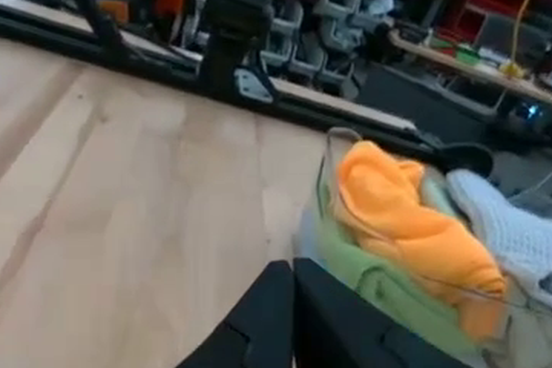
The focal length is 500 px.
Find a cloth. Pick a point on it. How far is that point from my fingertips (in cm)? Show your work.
Where the fingertips would meet: pixel (288, 277), depth ≈ 10.9 cm
Cloth: pixel (402, 230), depth ≈ 35.4 cm
Ahead = object depth - fingertip depth = 35.4 - 10.9 = 24.5 cm
Right of the fingertips ≈ 10.5 cm
Down from the fingertips ≈ 0.8 cm
Total distance = √(ahead² + right² + down²) = √(24.5² + 10.5² + 0.8²) = 26.7 cm
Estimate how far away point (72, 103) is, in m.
0.558
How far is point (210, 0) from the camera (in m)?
0.631
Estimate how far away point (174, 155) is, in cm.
53.7
